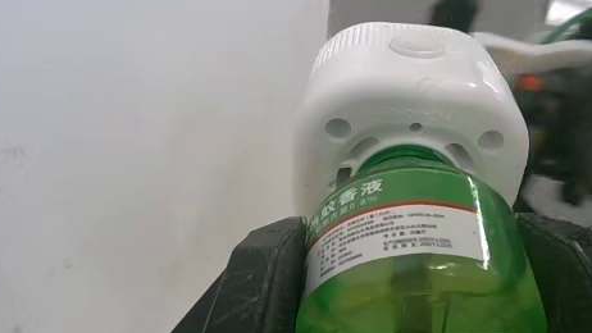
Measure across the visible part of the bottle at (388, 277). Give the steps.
Real size ≈ 3.6 cm
Edges: (305, 277), (533, 277)
Apparent size = 533 − 305 = 228 px
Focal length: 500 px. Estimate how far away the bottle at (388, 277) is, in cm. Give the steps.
Distance from the camera = focal length × real size ÷ apparent size = 500 × 3.6 ÷ 228 = 7.9 cm
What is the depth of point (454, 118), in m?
0.109
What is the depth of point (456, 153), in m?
0.112
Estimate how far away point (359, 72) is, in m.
0.105
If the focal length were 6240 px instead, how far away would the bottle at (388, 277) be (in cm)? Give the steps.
Distance from the camera = focal length × real size ÷ apparent size = 6240 × 3.6 ÷ 228 = 98.5 cm
